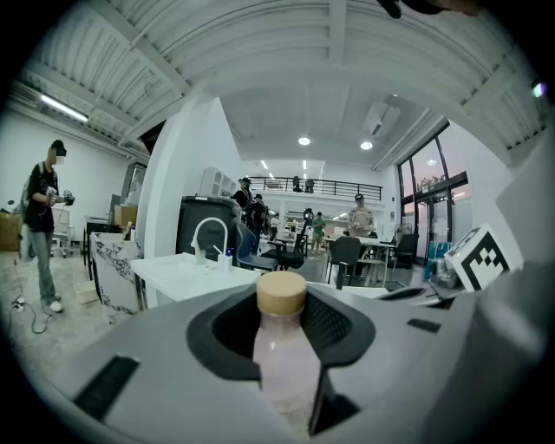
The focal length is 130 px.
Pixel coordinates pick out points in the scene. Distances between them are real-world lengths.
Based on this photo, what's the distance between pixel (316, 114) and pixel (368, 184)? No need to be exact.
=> Around 4.0 m
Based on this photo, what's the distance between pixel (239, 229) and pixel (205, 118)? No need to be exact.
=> Around 1.3 m
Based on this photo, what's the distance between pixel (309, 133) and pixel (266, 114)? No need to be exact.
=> Around 1.9 m
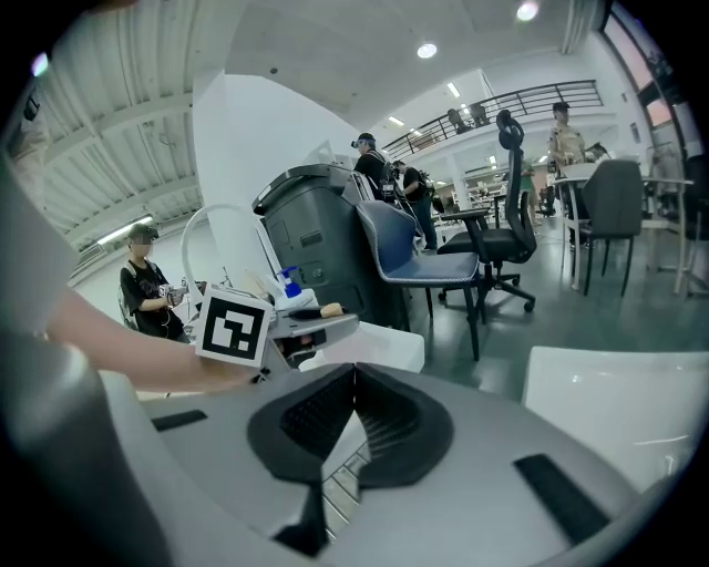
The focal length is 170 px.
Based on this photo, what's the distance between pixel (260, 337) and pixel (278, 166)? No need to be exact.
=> Around 2.2 m
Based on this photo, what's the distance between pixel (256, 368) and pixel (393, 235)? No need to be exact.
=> Around 0.8 m
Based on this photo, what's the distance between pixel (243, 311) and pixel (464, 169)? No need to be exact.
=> Around 5.7 m
